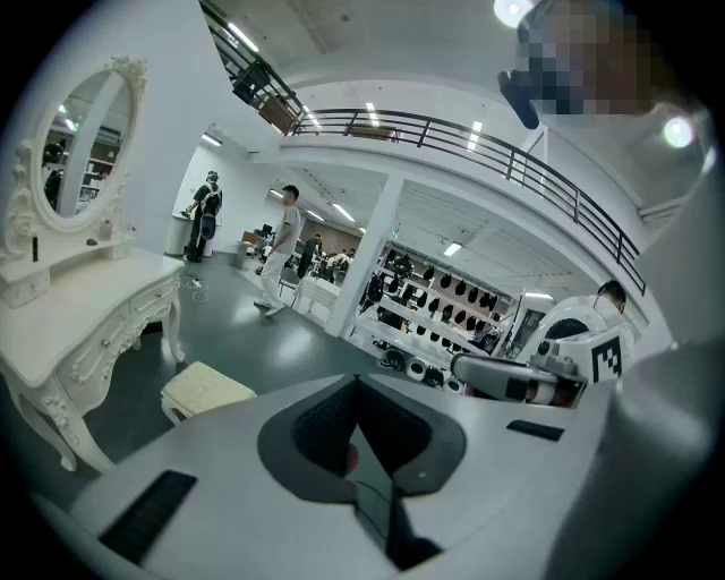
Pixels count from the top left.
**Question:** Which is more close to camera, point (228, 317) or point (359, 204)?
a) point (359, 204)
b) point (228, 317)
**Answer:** b)

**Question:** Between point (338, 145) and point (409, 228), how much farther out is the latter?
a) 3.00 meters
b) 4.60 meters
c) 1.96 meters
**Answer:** c)

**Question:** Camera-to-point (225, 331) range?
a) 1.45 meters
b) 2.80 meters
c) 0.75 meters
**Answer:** a)

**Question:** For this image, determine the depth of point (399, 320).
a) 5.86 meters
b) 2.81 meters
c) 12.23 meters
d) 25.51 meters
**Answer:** b)

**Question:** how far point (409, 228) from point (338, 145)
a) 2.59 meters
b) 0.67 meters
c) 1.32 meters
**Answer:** a)

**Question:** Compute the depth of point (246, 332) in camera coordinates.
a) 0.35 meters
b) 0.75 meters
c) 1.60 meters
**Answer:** c)

